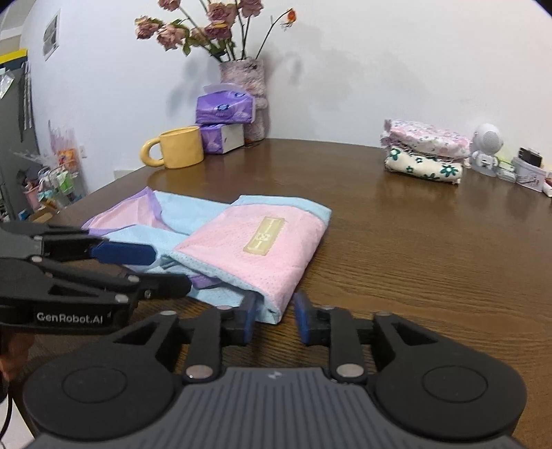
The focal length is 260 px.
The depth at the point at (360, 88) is 59.3 cm.
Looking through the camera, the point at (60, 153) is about 129.2 cm away.
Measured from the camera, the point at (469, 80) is 44.3 cm away.
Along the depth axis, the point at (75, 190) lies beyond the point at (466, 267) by 117.0 cm.
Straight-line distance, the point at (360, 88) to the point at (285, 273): 63.2 cm.
